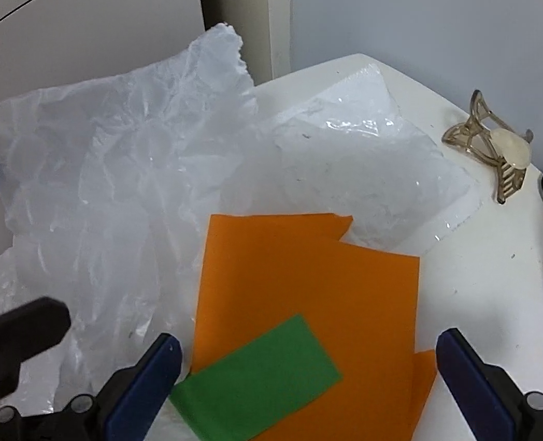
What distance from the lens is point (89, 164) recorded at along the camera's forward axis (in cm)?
11.6

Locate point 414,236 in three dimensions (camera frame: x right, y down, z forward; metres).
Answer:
(0.065, 0.007, 0.137)

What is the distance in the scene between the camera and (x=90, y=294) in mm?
112

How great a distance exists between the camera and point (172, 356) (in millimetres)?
94

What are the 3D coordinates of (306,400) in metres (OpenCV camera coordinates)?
(0.010, 0.057, 0.091)

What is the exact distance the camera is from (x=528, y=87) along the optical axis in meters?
0.149

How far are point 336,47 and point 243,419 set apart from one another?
12.43 inches

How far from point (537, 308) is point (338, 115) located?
0.456 feet

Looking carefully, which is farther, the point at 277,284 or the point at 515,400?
the point at 277,284

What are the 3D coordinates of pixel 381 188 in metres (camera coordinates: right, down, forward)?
(0.052, -0.016, 0.148)

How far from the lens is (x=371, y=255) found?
0.381 ft

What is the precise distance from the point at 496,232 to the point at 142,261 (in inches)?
6.50

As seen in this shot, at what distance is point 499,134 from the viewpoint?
13.8 centimetres

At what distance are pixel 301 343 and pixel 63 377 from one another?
97 millimetres

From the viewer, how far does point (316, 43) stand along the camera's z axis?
0.996 feet

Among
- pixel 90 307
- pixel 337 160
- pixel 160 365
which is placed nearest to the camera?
pixel 160 365

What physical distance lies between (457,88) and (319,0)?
0.541 feet

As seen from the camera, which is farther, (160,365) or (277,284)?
(277,284)

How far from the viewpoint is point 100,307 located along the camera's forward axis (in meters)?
0.111

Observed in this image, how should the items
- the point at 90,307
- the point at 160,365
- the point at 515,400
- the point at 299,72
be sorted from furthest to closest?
the point at 299,72
the point at 90,307
the point at 160,365
the point at 515,400

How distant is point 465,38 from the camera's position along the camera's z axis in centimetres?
17.1

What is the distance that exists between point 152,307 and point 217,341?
3.2 centimetres

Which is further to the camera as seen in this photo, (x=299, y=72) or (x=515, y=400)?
(x=299, y=72)
